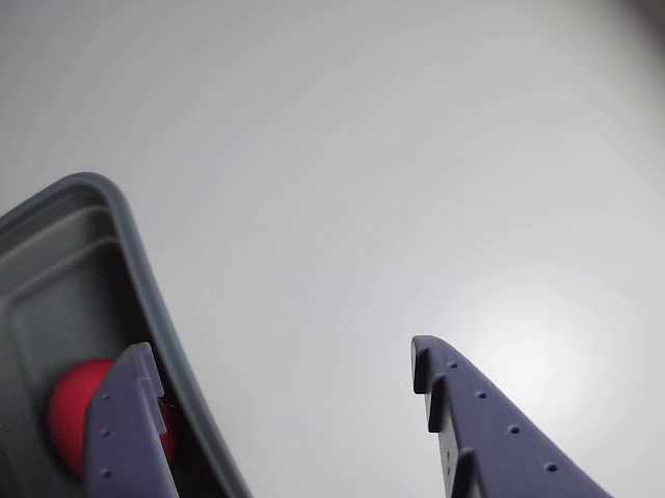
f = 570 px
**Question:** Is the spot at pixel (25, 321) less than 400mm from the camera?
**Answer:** yes

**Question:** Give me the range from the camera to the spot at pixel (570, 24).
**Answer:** About 37.6cm.

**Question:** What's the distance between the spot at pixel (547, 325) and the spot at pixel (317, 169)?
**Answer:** My estimate is 15.5cm.

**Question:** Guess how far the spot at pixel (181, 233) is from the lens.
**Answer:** Roughly 31.3cm.

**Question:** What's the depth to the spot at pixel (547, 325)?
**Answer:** About 28.6cm.

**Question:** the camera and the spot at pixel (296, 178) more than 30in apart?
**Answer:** no

